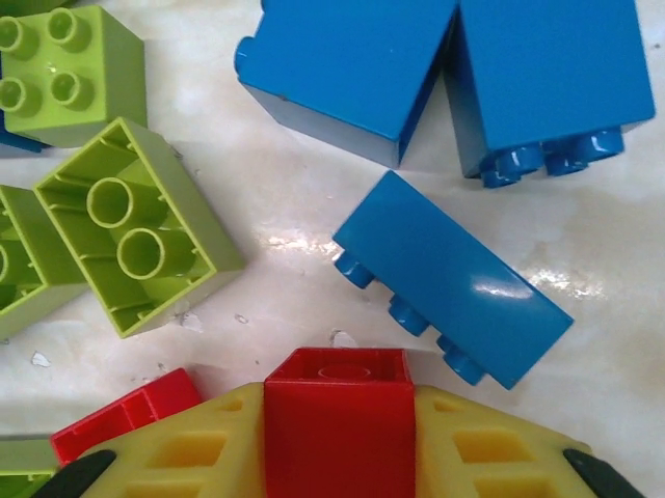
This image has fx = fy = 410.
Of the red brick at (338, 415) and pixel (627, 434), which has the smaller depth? The red brick at (338, 415)
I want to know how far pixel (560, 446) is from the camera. 6.5 cm
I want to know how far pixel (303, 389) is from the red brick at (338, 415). 0.9 cm
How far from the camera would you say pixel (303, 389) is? 8.5 cm
